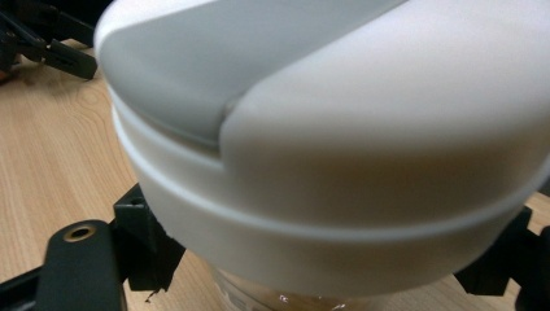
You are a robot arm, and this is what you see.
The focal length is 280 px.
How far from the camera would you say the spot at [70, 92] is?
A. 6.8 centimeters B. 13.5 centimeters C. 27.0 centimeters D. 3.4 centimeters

C

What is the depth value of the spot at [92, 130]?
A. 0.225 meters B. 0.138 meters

A

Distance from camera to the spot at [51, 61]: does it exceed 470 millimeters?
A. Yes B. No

B

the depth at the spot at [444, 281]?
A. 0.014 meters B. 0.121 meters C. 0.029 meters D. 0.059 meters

B

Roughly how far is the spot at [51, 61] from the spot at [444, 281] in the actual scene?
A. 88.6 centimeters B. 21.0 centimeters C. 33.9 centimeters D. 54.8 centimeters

C

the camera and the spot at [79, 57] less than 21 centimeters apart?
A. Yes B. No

B

